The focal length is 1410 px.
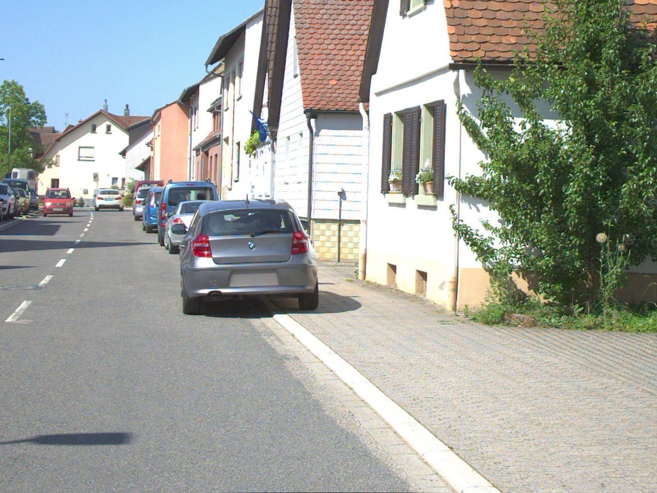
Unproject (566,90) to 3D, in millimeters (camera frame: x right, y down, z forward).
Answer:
(2716, -1758, 16036)

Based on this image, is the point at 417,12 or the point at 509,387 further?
the point at 417,12

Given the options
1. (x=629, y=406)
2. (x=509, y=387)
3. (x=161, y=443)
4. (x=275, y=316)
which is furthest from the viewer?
(x=275, y=316)

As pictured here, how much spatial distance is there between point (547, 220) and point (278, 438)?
8.98 metres

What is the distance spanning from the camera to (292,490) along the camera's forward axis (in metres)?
7.01

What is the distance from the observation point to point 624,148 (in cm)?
1614

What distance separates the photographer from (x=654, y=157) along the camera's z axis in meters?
16.0

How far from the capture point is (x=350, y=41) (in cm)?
3199

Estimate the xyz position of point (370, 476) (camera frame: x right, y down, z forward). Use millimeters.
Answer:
(220, 1201, 7415)

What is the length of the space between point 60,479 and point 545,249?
11099 mm

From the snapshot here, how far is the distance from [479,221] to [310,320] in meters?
2.94

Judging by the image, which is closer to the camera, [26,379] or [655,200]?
[26,379]

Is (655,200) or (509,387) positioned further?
(655,200)

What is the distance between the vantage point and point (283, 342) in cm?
1401

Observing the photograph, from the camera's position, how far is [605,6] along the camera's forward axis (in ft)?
54.3

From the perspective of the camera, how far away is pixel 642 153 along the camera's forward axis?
1699cm

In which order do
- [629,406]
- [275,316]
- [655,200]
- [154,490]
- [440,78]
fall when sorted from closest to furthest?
[154,490]
[629,406]
[655,200]
[275,316]
[440,78]

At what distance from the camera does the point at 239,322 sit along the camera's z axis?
16031mm

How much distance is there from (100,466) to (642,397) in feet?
14.0

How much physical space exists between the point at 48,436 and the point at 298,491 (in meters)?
2.30

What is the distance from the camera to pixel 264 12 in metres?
48.8

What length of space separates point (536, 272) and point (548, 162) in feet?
6.03

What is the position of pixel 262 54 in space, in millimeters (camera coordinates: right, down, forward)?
(-2305, -6611, 48844)
